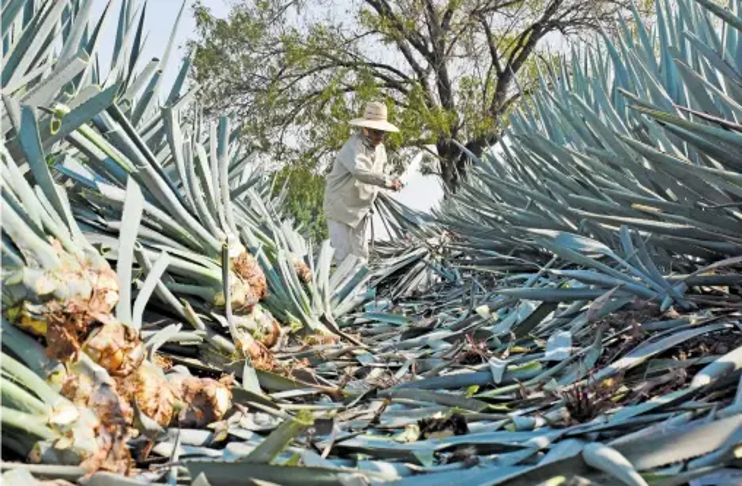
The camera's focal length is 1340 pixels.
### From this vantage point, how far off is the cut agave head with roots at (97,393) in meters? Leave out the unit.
5.00

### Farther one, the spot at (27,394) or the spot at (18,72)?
spot at (18,72)

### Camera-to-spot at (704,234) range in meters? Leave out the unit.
5.58

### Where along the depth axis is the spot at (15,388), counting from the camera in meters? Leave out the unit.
4.88

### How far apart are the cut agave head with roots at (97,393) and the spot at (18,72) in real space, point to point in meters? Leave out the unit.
1.52

